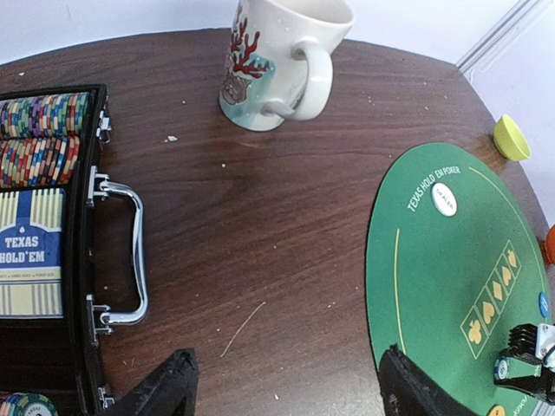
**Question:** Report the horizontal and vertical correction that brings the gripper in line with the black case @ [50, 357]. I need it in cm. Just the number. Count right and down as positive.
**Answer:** [-16.3, 6.0]

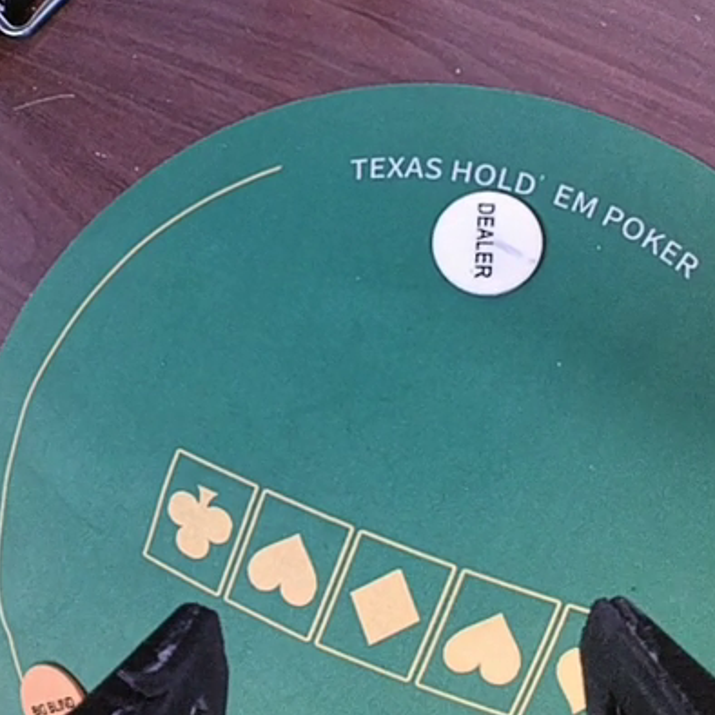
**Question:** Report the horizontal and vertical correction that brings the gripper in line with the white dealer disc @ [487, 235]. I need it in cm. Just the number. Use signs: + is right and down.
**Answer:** [3.9, -1.1]

